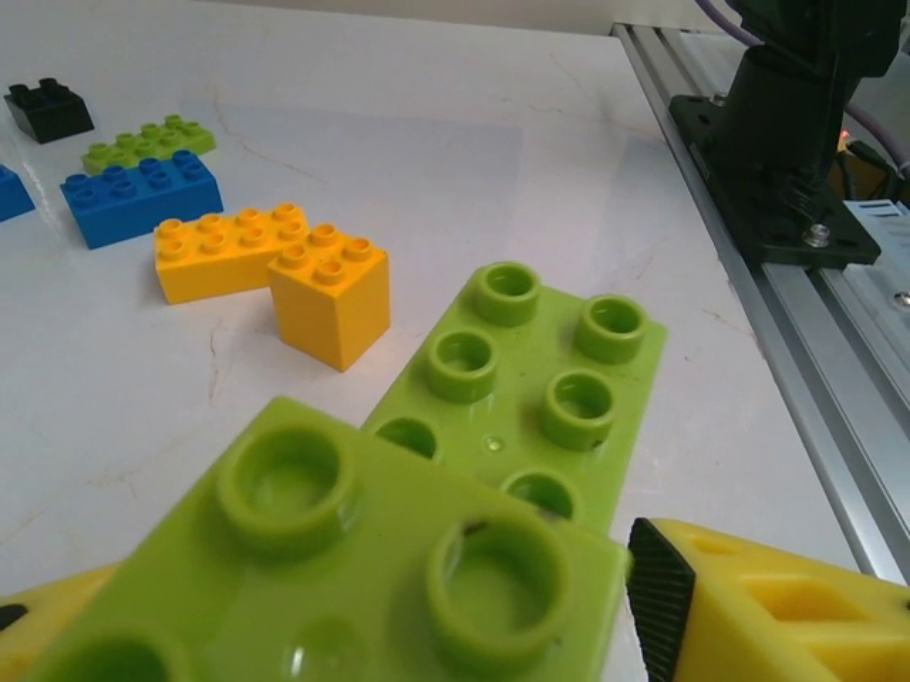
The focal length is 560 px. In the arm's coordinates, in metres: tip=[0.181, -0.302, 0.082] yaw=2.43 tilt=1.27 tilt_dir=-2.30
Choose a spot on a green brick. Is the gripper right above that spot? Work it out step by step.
Green brick: at (356, 569)
Going straight down, the gripper lands at: (452, 681)
Offset right in the picture ≈ -0.013 m
Offset up in the picture ≈ -0.018 m (measured parallel to the ground, though from here the point appears above the landing spot)
Picture right, in the arm's axes = (cos(yaw), sin(yaw)) = (cos(2.43), sin(2.43)) = (-0.757, 0.653)
Picture up, in the arm's axes = (-sin(yaw), cos(yaw)) = (-0.653, -0.757)
Move = offset right · picture right + offset up · picture up = -0.013 · (-0.757, 0.653) + (-0.018) · (-0.653, -0.757) = (0.022, 0.005) m
Target = tip + move = (0.181, -0.302) + (0.022, 0.005) = (0.203, -0.297) m
Length of the move = √(0.022² + 0.005²) = 0.023 m
Lined up (within 0.02 m)? 0.023 ≥ 0.02, so no
